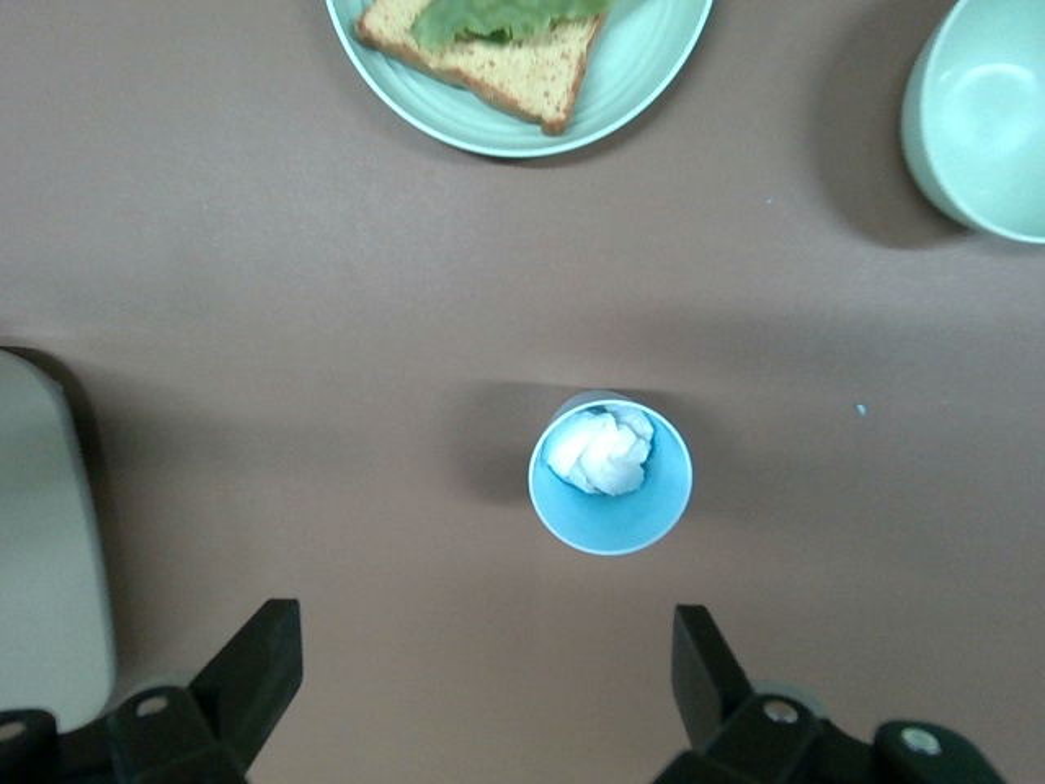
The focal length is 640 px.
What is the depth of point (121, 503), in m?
0.40
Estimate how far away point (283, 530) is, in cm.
39.8
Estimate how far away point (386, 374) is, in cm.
37.6
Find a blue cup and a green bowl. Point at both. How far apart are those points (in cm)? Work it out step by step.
Blue cup: pixel (593, 523), depth ≈ 33.3 cm
Green bowl: pixel (973, 102), depth ≈ 32.7 cm
Offset across the image ≈ 29.6 cm
Depth offset = 33.3 - 32.7 = 0.6 cm
Straight-line distance = √(offset across the image² + depth offset²) = √(29.6² + 0.6²) = 29.6 cm
